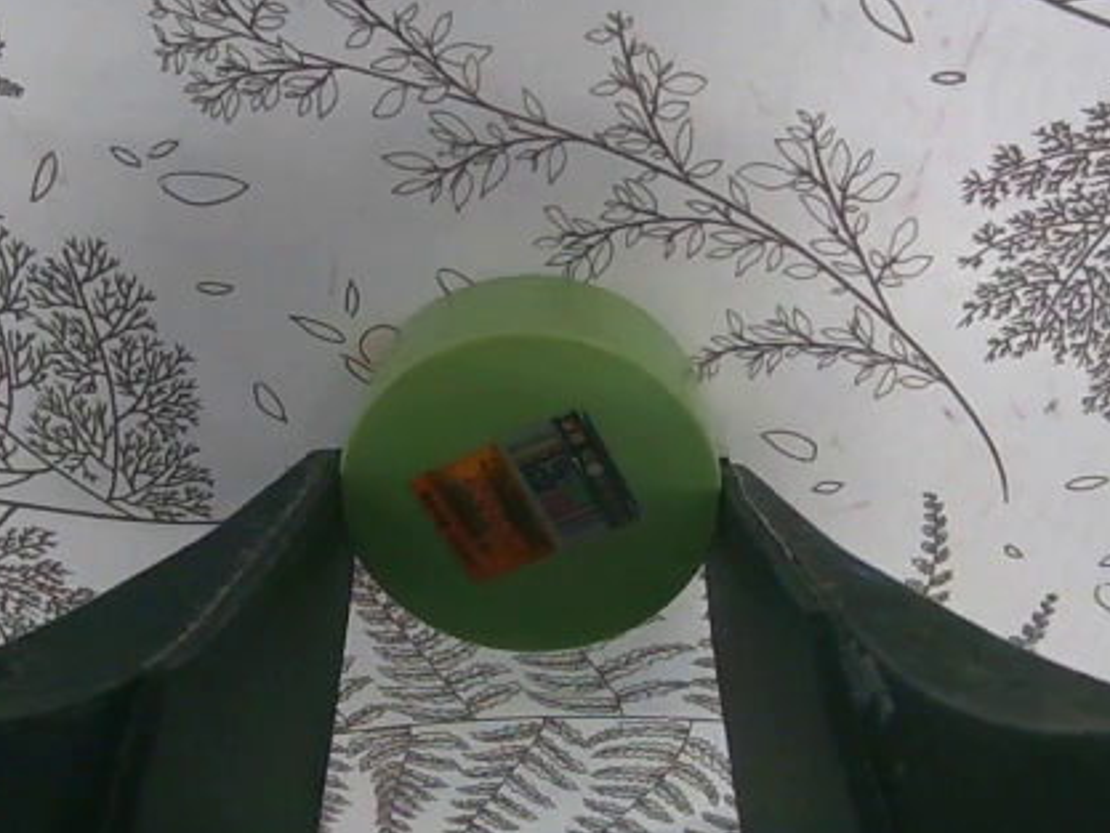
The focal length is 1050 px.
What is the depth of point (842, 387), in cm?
14.4
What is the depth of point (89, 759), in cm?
6.1
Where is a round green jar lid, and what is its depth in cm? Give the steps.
Pixel: (528, 459)
Endpoints: (344, 463), (717, 463)
Span in the image = 717 - 344 = 373 px
Actual span ≈ 4.7 cm
Distance = focal length · actual span / span in the image = 1050 · 4.7 / 373 = 13.2 cm
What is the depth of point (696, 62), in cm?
12.6
